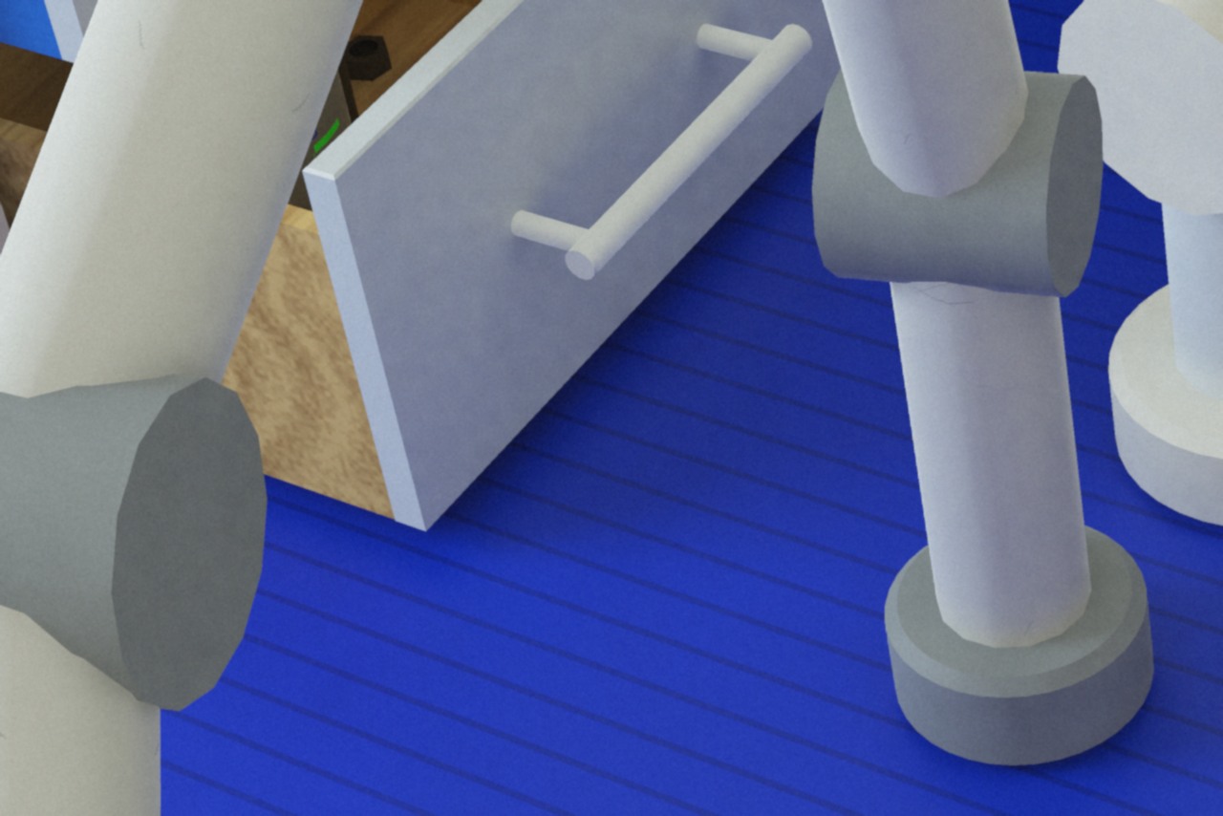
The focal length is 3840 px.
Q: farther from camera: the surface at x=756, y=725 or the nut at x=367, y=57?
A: The nut at x=367, y=57.
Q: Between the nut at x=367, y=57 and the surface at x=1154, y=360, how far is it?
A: Around 0.35m.
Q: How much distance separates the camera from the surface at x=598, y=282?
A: Around 1.23m.
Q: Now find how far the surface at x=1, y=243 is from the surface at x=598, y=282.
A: Around 0.19m.
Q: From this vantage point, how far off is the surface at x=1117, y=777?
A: Around 1.08m.
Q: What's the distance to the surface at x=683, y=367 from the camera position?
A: Around 1.25m.
